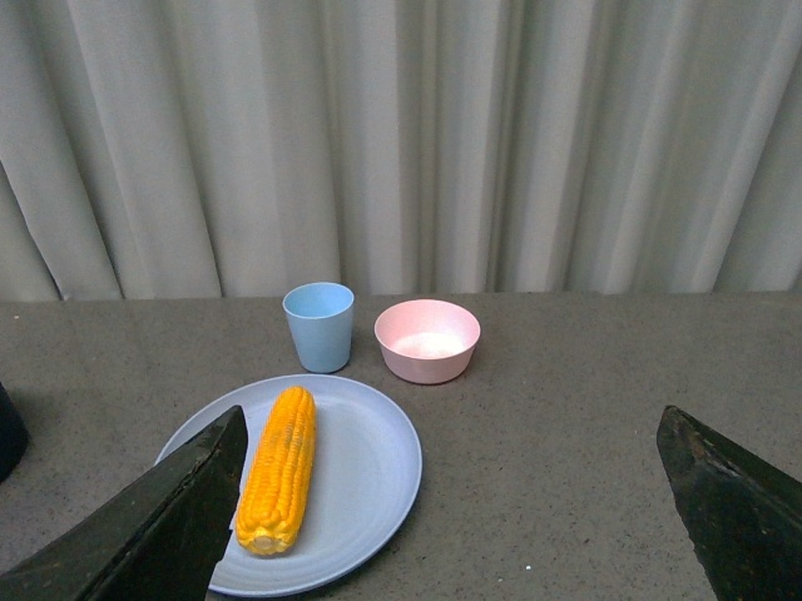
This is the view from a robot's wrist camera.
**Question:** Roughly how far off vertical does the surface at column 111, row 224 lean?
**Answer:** 1 degree

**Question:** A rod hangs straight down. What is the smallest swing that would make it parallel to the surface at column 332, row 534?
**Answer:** 88 degrees

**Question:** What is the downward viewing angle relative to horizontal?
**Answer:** 29 degrees

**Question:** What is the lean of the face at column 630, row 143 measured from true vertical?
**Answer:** 0 degrees

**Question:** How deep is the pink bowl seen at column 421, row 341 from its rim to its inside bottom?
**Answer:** 4 centimetres

